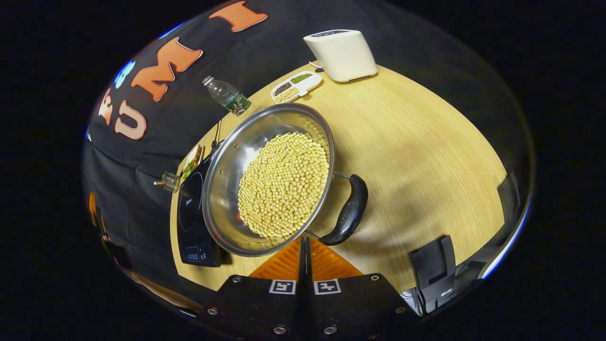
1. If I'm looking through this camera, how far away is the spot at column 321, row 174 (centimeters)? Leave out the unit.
20.1
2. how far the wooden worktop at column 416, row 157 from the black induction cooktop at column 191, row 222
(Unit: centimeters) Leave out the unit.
48.8
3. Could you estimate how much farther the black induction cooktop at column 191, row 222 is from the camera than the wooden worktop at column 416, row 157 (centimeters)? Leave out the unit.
12.7
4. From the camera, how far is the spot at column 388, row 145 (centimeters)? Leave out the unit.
19.4
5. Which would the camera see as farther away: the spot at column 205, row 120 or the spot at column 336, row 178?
spot at column 205, row 120
